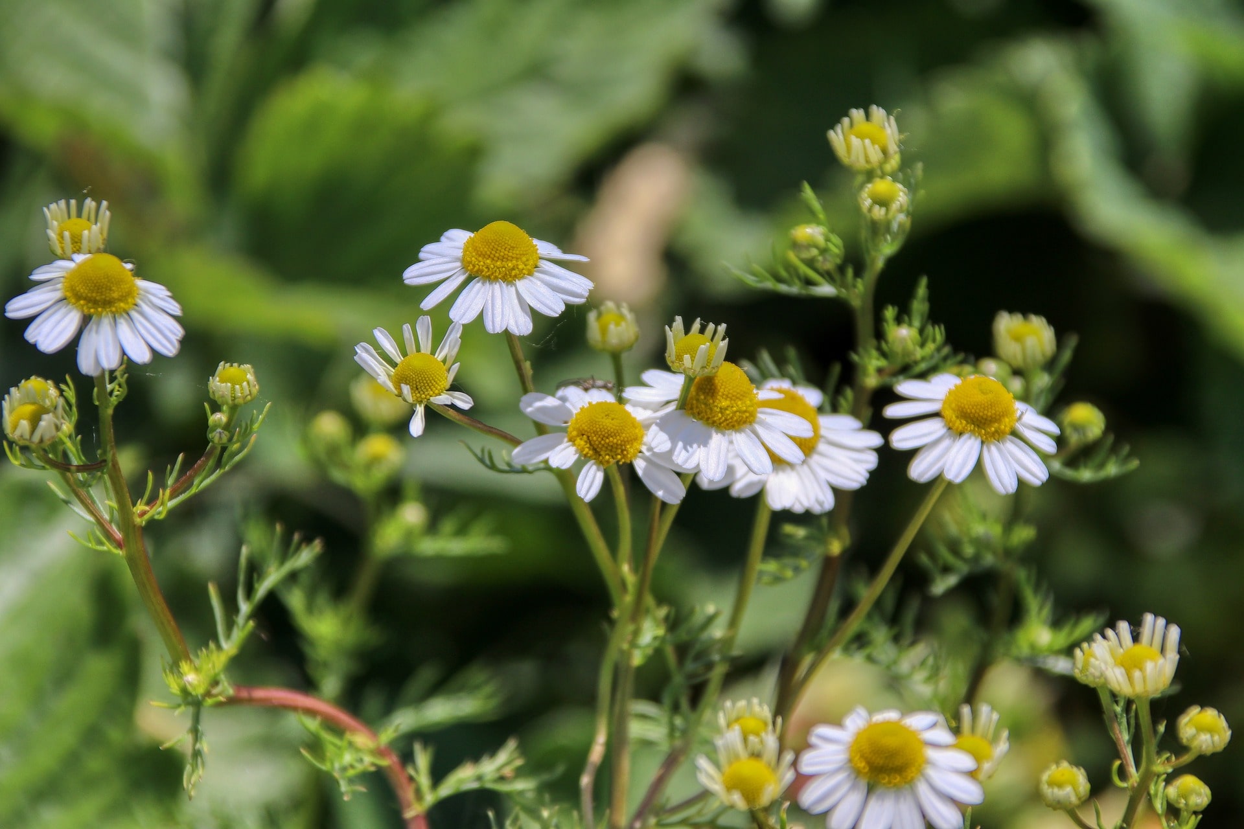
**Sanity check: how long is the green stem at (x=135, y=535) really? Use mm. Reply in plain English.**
The estimated length of the green stem at (x=135, y=535) is 34 millimeters.

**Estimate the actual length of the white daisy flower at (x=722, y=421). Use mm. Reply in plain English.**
The span of the white daisy flower at (x=722, y=421) along its longest direction is 21 millimeters.

